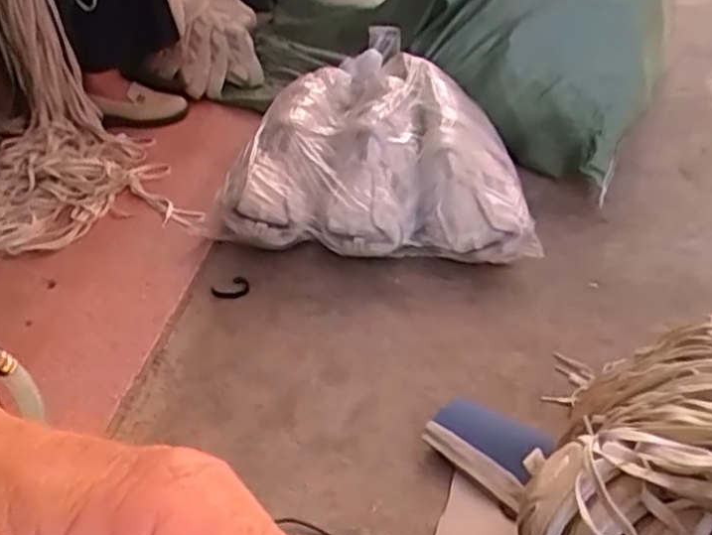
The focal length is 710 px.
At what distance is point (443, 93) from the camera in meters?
1.203

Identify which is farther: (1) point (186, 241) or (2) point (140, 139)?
(2) point (140, 139)

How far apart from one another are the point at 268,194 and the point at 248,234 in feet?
0.232

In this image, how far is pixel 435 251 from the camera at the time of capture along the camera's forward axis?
106.2 cm

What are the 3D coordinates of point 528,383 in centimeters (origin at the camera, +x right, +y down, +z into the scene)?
(22.4, 15.1, 91.8)

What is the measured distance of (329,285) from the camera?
1.091 meters

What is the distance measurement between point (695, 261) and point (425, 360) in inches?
20.50

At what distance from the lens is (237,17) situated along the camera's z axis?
168.5 cm

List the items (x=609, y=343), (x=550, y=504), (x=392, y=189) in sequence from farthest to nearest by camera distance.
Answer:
(x=392, y=189) → (x=609, y=343) → (x=550, y=504)

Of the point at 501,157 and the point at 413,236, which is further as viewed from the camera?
the point at 501,157

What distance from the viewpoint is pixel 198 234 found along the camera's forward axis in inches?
45.56

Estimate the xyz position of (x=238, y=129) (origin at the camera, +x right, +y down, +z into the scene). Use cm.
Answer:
(-24.7, -29.1, 148.4)

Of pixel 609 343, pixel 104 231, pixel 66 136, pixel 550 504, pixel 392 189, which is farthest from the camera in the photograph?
pixel 66 136

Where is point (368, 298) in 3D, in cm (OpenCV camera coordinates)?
(2.0, 4.7, 108.0)

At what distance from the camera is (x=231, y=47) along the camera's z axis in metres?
1.674

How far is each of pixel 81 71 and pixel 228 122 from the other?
0.314 meters

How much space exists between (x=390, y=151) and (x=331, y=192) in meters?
0.112

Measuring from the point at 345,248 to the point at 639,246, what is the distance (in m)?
0.483

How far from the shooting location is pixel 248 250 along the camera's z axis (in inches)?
44.09

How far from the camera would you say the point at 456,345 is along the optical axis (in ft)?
3.397

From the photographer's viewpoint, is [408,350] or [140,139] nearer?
[408,350]

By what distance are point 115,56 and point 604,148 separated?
3.249ft

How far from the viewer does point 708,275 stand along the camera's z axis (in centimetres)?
116.3
